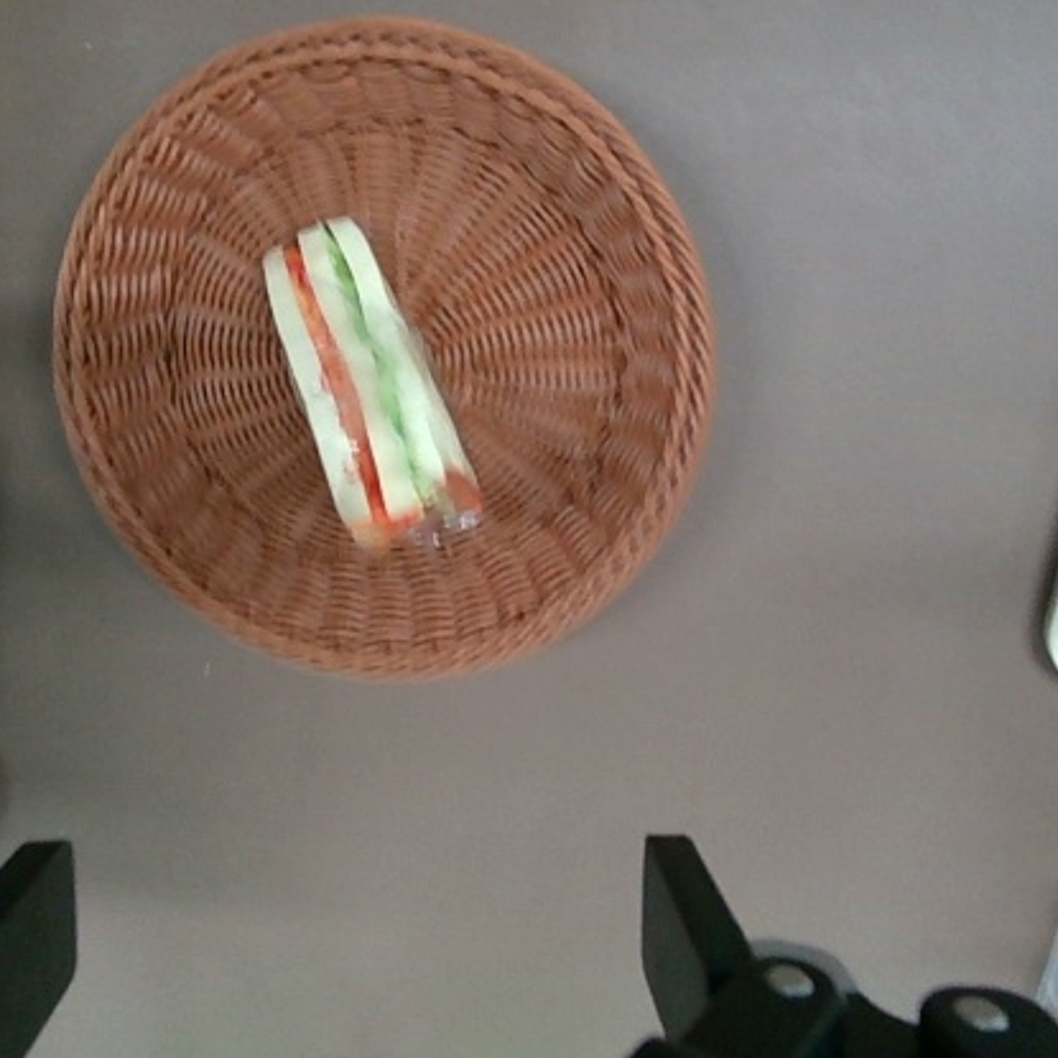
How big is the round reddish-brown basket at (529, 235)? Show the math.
True span ≈ 28.8 cm
Opposite edges: (54, 347), (712, 347)
Span in the image = 712 − 54 = 658 px
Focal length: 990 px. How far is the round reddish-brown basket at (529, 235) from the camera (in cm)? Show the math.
Depth = focal length × true span / span in the image = 990 × 28.8 / 658 = 43.3 cm
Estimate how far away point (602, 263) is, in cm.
46.2
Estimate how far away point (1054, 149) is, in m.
0.457
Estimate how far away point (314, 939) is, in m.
0.583
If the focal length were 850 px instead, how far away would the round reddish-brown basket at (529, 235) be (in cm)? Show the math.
Depth = focal length × true span / span in the image = 850 × 28.8 / 658 = 37.2 cm
